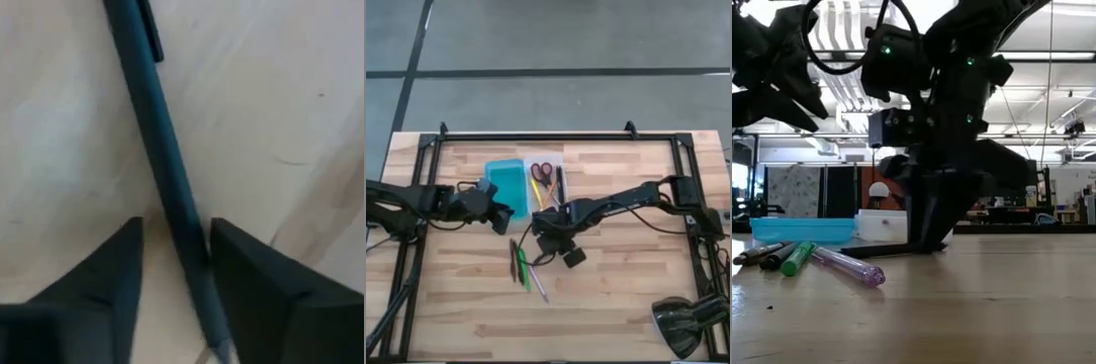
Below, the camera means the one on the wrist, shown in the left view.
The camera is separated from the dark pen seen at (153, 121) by 8.6 centimeters.
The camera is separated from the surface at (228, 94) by 9.3 centimeters.
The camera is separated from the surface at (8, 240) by 8.6 centimeters.
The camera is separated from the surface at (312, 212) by 10.1 centimeters.
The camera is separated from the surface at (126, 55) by 8.3 centimeters.
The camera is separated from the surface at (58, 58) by 8.2 centimeters.
